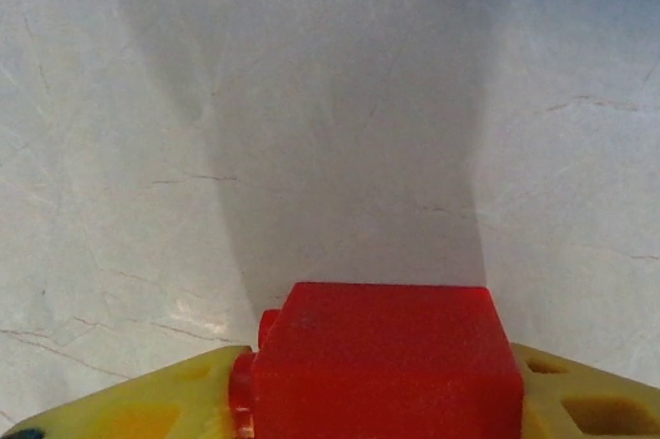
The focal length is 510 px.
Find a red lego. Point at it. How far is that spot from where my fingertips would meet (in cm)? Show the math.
Where the fingertips would meet: at (369, 373), depth ~ 9.3 cm
Red lego: at (376, 387), depth ~ 7.1 cm
Ahead = object depth - fingertip depth = 7.1 - 9.3 = -2.2 cm
Right of the fingertips ~ 0.1 cm
Down from the fingertips ~ -0.6 cm
Distance = sqrt(ahead**2 + right**2 + down**2) = sqrt((-2.2)**2 + 0.1**2 + (-0.6)**2) = 2.3 cm
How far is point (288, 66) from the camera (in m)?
0.094
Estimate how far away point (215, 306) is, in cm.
10.5
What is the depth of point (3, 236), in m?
0.106
